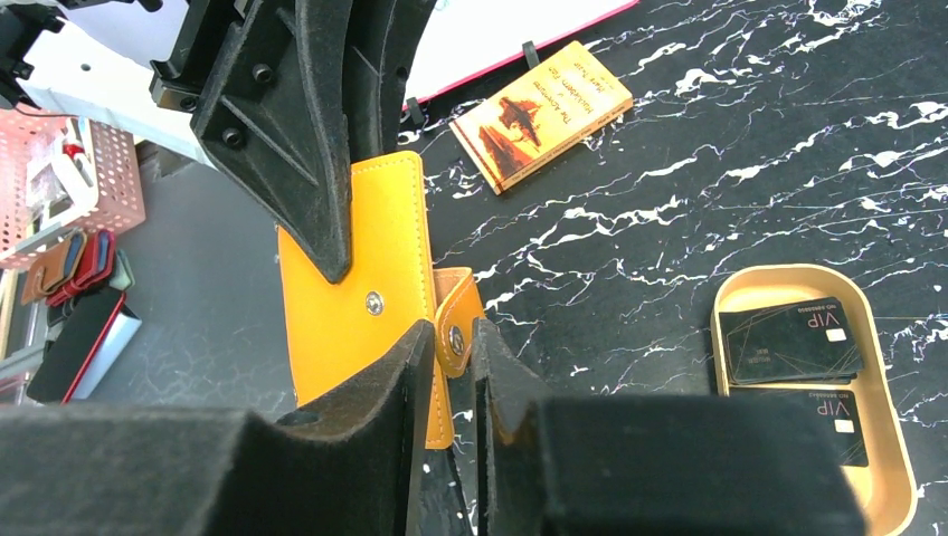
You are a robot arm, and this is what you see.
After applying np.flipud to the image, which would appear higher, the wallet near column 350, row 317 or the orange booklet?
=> the wallet
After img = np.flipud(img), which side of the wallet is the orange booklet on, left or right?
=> right
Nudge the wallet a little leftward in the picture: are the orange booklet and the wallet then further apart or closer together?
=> further apart
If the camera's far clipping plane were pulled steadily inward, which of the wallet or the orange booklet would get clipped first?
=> the orange booklet
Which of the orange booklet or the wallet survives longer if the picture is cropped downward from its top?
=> the wallet
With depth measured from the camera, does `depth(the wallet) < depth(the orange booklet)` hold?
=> yes
